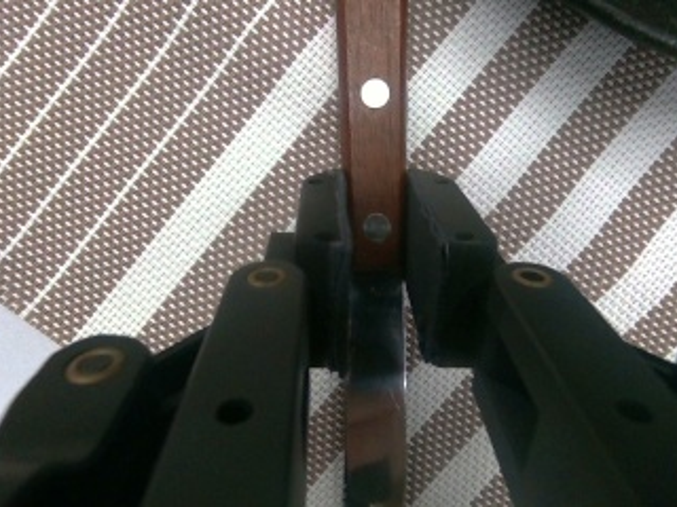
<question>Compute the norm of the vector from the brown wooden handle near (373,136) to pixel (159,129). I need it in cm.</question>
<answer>5.0cm</answer>
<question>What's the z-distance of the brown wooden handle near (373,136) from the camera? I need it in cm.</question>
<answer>9.1cm</answer>
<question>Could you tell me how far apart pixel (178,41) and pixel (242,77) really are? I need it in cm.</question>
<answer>1.6cm</answer>
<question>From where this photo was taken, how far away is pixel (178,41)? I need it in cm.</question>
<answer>10.3cm</answer>
